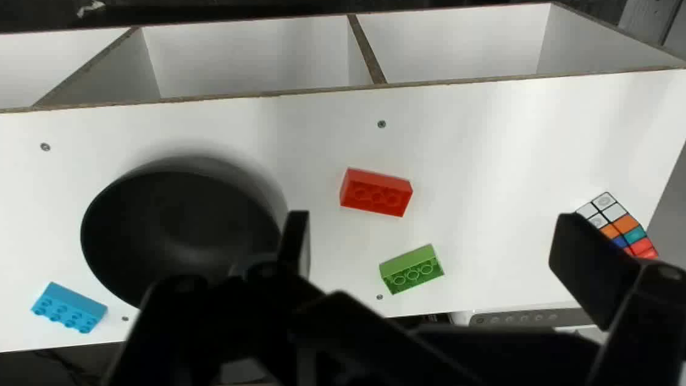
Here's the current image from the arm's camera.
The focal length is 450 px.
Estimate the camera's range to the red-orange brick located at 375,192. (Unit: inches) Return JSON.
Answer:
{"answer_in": 16.9}
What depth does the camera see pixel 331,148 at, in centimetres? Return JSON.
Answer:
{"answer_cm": 42.4}
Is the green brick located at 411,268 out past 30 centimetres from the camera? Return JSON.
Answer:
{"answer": true}
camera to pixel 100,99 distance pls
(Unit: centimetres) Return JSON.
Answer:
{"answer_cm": 47.8}
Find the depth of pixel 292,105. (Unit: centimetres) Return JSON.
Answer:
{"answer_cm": 39.7}
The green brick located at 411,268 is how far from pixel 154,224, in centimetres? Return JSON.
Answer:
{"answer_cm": 27.1}
